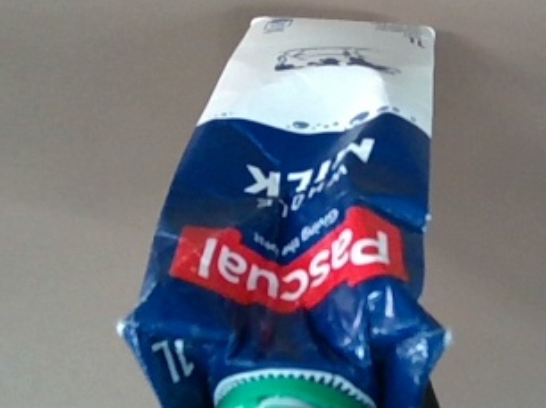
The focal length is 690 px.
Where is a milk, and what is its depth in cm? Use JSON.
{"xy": [306, 212], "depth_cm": 14.9}
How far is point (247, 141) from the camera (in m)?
0.176
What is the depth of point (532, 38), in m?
0.305
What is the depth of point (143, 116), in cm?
33.5
